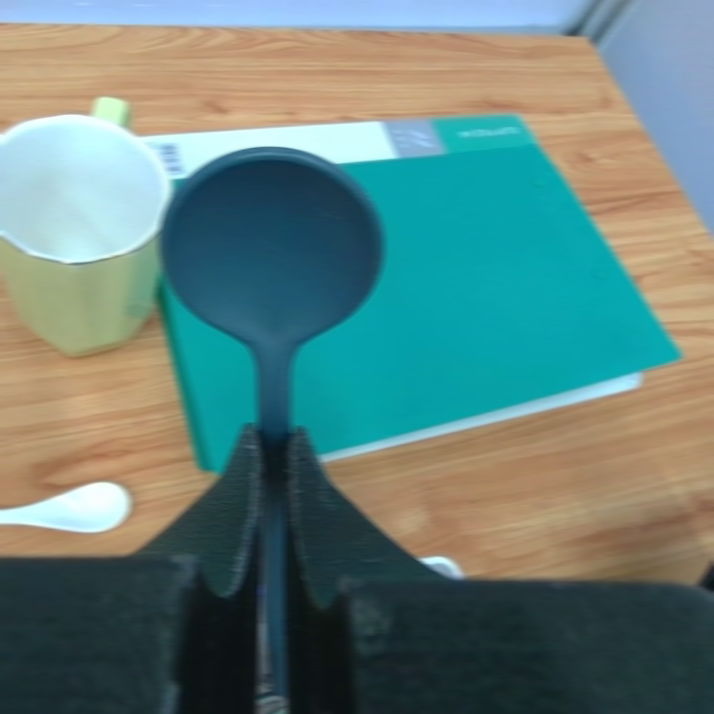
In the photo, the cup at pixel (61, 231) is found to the left of the gripper.
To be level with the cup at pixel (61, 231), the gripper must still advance 0.198 meters.
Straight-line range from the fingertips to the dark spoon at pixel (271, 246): 0.048 meters.
